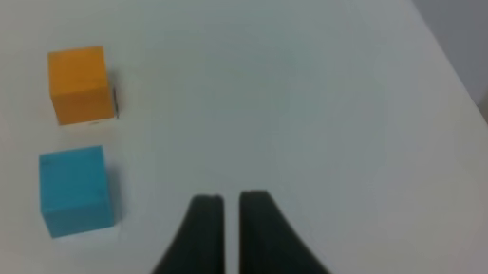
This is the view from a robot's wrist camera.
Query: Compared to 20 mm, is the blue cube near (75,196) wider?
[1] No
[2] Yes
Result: 2
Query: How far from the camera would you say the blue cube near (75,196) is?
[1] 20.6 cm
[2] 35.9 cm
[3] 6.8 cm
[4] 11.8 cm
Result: 2
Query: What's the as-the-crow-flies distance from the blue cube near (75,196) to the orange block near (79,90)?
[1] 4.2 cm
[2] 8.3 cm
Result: 2
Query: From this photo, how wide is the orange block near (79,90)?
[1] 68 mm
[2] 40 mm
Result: 2
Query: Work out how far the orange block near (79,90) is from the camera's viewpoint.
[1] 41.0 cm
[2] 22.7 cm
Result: 1
